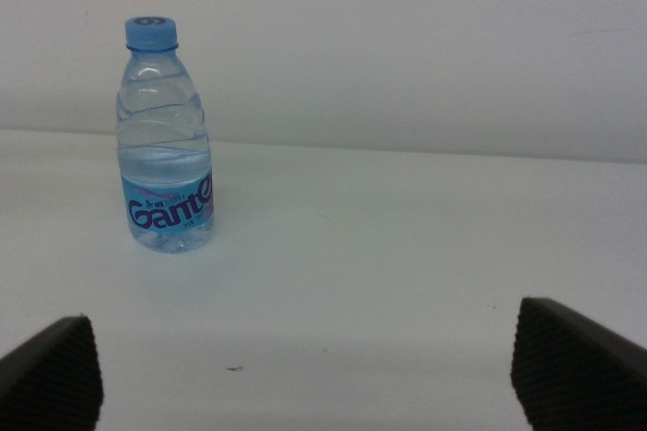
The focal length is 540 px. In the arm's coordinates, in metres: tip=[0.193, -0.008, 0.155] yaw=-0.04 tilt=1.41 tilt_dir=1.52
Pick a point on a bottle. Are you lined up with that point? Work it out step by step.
Bottle: at (163, 147)
Spot straight below the gripper: below the picture
Gap right in the picture ~ -0.087 m
Gap up in the picture ~ 0.255 m
Picture right, in the arm's axes = (cos(yaw), sin(yaw)) = (cos(-0.04), sin(-0.04)) = (0.999, -0.040)
Picture up, in the arm's axes = (-sin(yaw), cos(yaw)) = (0.040, 0.999)
Move = gap right * picture right + gap up * picture up = -0.087 * (0.999, -0.040) + 0.255 * (0.040, 0.999) = (-0.077, 0.258) m
Target = tip + move = (0.193, -0.008) + (-0.077, 0.258) = (0.116, 0.250) m
Distance to move = sqrt((-0.077)**2 + 0.258**2) = 0.269 m
Lined up (within 0.02 m)? 0.269 >= 0.02, so no
